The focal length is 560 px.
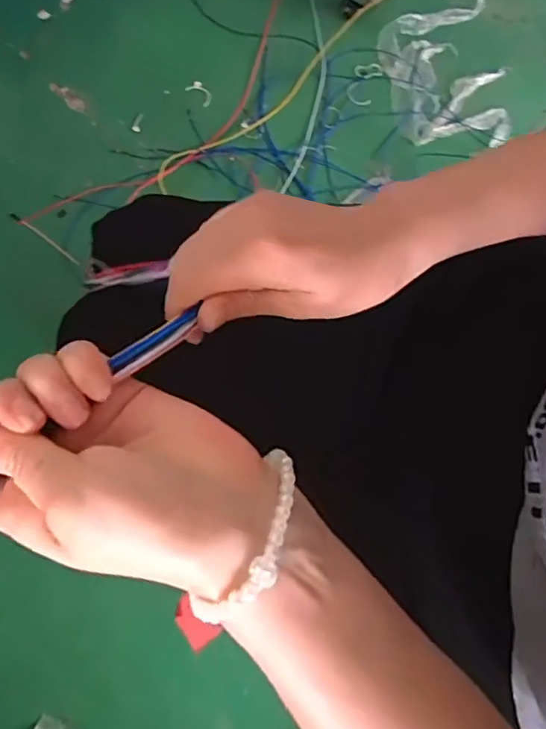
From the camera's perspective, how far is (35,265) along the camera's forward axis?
3.456 ft

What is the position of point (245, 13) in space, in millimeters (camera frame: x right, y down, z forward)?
(-61, -793, 1110)

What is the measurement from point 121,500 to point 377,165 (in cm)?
103.2

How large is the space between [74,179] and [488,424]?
3.094 feet

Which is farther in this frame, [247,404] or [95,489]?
[247,404]

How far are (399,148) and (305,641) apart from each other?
41.36 inches

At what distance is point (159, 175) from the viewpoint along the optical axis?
1060mm

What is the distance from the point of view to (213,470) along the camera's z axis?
0.234 meters

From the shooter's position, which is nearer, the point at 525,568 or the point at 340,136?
the point at 525,568

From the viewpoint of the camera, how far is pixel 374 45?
1.133 meters

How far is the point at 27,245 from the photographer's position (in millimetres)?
1045

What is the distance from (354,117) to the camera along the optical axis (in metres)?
1.113

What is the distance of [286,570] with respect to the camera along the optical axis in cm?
24.1

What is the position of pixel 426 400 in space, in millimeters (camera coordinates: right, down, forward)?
(97, 17, 387)

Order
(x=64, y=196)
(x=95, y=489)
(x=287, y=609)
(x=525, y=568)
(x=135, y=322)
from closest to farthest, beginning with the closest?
(x=95, y=489)
(x=287, y=609)
(x=525, y=568)
(x=135, y=322)
(x=64, y=196)

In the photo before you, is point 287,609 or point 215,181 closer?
point 287,609

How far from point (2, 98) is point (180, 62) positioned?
38.5 centimetres

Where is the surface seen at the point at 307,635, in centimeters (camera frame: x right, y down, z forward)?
(1.1, 9.6, 24.5)

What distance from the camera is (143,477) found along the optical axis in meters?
0.219

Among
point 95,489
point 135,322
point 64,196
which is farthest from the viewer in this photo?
point 64,196

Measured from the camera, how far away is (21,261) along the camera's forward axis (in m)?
1.053

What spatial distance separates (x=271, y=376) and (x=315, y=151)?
2.770 ft

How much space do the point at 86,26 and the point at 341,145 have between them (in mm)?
645
